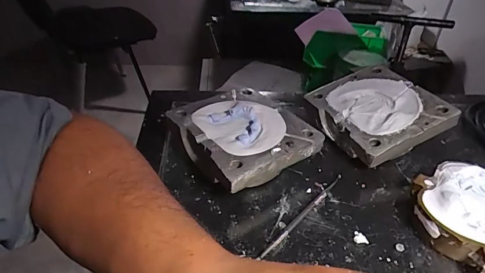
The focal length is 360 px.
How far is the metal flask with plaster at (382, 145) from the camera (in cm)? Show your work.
Edges: (304, 96), (460, 113)
Real span ≈ 17.8 cm
Span in pixels = sqrt((460 - 304)^2 + (113 - 96)^2) = 157 px
Depth = focal length * real span / span in pixels = 360 * 17.8 / 157 = 40.8 cm
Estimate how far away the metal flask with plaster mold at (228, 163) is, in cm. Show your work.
Edges: (166, 112), (324, 139)
Real span ≈ 16.6 cm
Span in pixels = sqrt((324 - 166)^2 + (139 - 112)^2) = 160 px
Depth = focal length * real span / span in pixels = 360 * 16.6 / 160 = 37.4 cm
